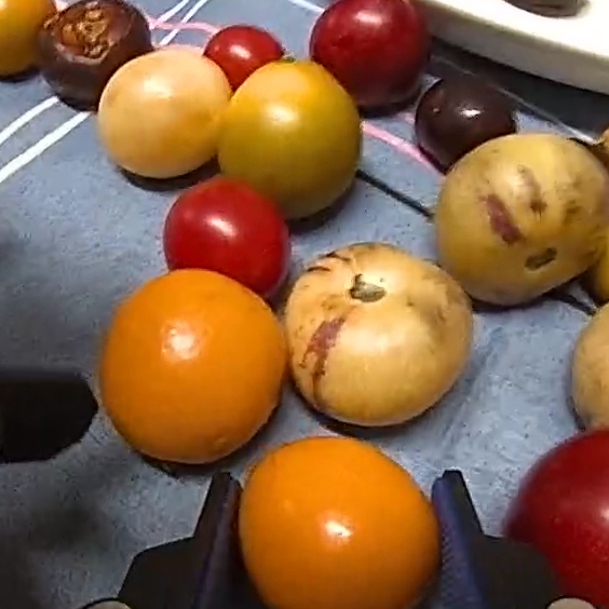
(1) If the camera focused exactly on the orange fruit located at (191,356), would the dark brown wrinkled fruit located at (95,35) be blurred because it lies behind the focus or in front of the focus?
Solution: behind the focus
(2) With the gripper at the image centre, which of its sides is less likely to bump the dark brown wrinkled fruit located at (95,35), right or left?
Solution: right
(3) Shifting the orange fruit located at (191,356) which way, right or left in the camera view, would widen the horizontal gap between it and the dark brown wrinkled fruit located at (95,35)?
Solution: right
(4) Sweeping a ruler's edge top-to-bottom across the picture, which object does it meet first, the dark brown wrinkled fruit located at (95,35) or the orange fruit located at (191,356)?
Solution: the dark brown wrinkled fruit
